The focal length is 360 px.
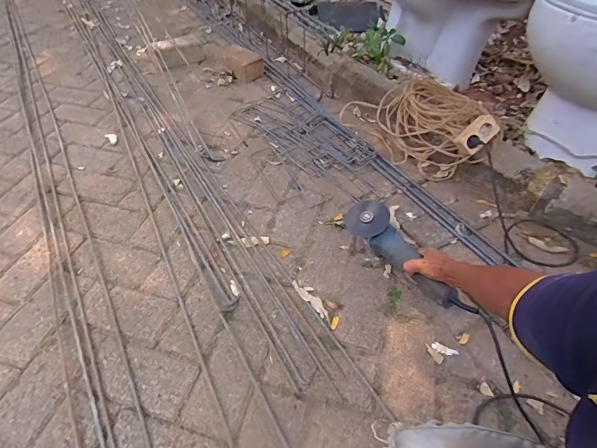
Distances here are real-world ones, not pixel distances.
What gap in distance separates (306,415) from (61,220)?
76.1 centimetres

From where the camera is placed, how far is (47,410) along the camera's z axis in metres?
0.62

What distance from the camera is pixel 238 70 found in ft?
4.68

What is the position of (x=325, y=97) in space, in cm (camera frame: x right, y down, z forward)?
(9.8, -46.4, 133.9)

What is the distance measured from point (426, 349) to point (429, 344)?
1.2cm

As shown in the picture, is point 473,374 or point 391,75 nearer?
point 473,374

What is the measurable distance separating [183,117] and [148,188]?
33.7 cm

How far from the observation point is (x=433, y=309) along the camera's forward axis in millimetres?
751

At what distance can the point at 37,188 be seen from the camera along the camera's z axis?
99.7cm

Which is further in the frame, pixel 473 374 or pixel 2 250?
pixel 2 250

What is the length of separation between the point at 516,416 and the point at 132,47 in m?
1.85

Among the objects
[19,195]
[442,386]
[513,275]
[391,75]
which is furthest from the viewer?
[391,75]

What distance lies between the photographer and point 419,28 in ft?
4.39

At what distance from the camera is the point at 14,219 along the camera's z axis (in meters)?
0.93

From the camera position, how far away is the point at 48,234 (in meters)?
0.89

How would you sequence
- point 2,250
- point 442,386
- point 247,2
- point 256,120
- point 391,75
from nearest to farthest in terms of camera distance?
point 442,386 < point 2,250 < point 256,120 < point 391,75 < point 247,2

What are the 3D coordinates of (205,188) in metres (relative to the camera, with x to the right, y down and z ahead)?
(-0.257, -0.098, 1.006)

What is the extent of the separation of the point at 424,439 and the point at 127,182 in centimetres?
98.5

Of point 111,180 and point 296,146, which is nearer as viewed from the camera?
point 111,180

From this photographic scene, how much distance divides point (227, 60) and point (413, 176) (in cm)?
93.2

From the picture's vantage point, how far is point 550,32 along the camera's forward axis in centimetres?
80.1

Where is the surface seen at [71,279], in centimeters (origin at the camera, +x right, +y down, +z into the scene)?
(-50.4, 12.3, 80.6)

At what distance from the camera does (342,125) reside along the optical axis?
1.16 m
